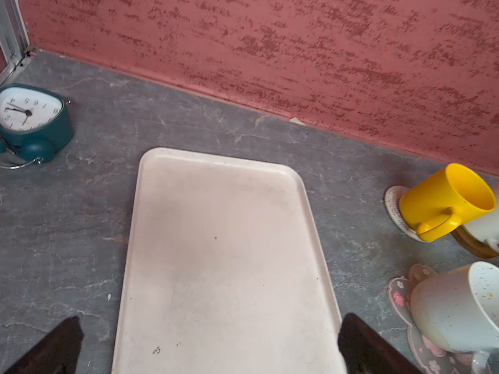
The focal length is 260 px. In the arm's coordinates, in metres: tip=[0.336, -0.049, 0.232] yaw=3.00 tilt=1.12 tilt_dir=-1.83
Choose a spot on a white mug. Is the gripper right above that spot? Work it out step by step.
White mug: at (473, 311)
Where the gripper would land: (155, 369)
Offset right in the image: about 0.343 m
Offset up in the image: about 0.048 m
Image right, in the arm's axes = (cos(yaw), sin(yaw)) = (cos(3.00), sin(3.00)) = (-0.990, 0.141)
Image up, in the arm's axes = (-sin(yaw), cos(yaw)) = (-0.141, -0.990)
Move = offset right * image right + offset up * image up = 0.343 * (-0.990, 0.141) + 0.048 * (-0.141, -0.990) = (-0.346, 0.001) m
Target = tip + move = (0.336, -0.049) + (-0.346, 0.001) = (-0.010, -0.048) m
Distance to move = sqrt((-0.346)^2 + 0.001^2) = 0.346 m
Lined up (within 0.02 m)? 0.346 >= 0.02, so no
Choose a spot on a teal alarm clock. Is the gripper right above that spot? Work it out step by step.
Teal alarm clock: at (30, 116)
Where the gripper would land: (155, 369)
Offset right in the image: about -0.191 m
Offset up in the image: about 0.250 m
Image right, in the arm's axes = (cos(yaw), sin(yaw)) = (cos(3.00), sin(3.00)) = (-0.990, 0.141)
Image up, in the arm's axes = (-sin(yaw), cos(yaw)) = (-0.141, -0.990)
Move = offset right * image right + offset up * image up = -0.191 * (-0.990, 0.141) + 0.250 * (-0.141, -0.990) = (0.154, -0.274) m
Target = tip + move = (0.336, -0.049) + (0.154, -0.274) = (0.490, -0.323) m
Distance to move = sqrt(0.154^2 + (-0.274)^2) = 0.314 m
Lined up (within 0.02 m)? 0.314 >= 0.02, so no
